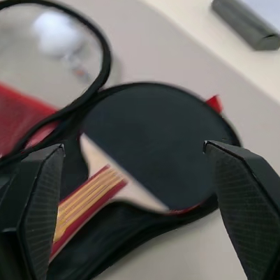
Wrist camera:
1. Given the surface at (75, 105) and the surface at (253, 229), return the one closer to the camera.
The surface at (253, 229)
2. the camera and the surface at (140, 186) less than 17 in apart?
Yes
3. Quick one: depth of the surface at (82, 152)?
~9.8 in
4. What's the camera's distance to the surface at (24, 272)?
~2.5 in
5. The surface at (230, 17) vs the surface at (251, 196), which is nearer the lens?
The surface at (251, 196)
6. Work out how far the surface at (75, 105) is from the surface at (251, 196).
~8.9 in
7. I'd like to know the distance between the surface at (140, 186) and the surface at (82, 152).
~2.4 in
